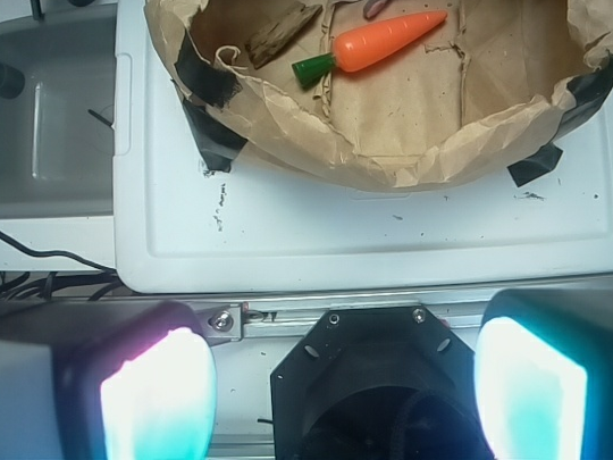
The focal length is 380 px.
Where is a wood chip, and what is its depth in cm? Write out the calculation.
Pixel: (282, 34)
Opposite edges: (248, 58), (315, 5)
Apparent size = √((315 − 248)² + (58 − 5)²) = 85 px
Physical size ≈ 6.7 cm
Distance = focal length × physical size ÷ apparent size = 380 × 6.7 ÷ 85 = 30.0 cm
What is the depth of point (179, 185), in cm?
29.1
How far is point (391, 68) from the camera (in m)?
0.294
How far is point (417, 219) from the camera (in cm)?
28.4
